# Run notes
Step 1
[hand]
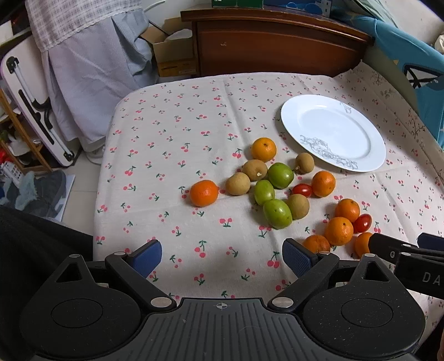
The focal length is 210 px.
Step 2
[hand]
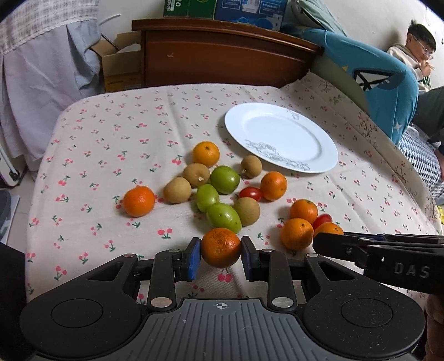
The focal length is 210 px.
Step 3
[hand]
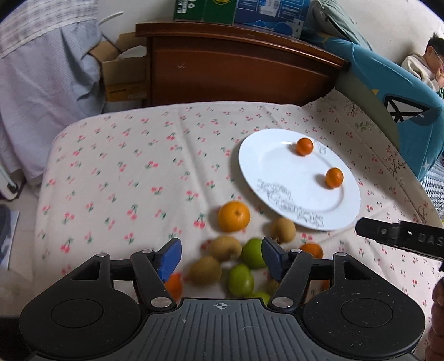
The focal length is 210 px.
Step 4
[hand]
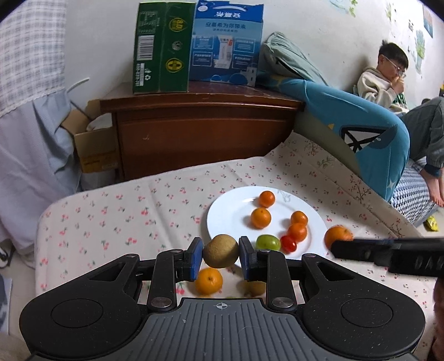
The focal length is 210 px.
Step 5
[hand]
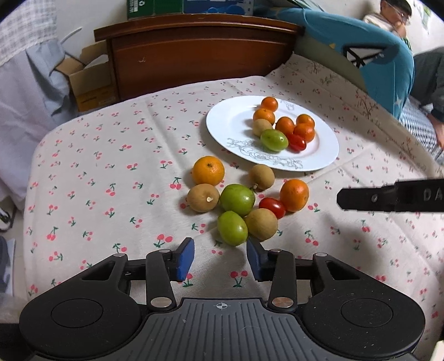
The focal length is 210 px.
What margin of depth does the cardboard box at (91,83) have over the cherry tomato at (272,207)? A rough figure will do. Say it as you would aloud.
nine inches
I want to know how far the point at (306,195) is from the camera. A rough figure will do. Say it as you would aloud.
eight inches
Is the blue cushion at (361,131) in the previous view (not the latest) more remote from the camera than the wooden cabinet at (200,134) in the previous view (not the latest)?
no
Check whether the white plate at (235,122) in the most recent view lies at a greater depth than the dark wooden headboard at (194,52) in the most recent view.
no
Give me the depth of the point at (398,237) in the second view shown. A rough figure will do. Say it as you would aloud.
five inches
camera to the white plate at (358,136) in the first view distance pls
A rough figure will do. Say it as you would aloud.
twelve inches
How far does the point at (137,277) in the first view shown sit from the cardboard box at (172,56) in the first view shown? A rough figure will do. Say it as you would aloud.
twenty-six inches
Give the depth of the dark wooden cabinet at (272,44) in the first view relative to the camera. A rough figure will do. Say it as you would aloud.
sixteen inches
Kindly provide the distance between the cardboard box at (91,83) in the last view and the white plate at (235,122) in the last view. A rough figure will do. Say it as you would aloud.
eighteen inches
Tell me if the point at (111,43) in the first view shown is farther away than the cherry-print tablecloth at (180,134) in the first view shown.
yes
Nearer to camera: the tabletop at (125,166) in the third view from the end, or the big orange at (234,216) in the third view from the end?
the big orange
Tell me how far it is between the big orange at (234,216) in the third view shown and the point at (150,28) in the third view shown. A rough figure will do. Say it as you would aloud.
fourteen inches
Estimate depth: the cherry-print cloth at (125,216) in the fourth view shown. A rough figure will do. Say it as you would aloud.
thirteen inches
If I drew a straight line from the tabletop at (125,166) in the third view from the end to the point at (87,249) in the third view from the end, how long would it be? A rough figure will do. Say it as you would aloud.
five inches
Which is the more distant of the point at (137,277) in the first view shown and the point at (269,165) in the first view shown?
the point at (269,165) in the first view shown
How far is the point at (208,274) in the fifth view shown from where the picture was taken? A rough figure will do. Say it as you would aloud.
six inches
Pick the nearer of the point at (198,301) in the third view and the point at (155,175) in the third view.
the point at (198,301) in the third view
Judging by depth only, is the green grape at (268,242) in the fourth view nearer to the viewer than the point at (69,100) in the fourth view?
yes
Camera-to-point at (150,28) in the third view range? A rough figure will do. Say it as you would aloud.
eleven inches
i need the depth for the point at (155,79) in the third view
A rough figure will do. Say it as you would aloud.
fifteen inches
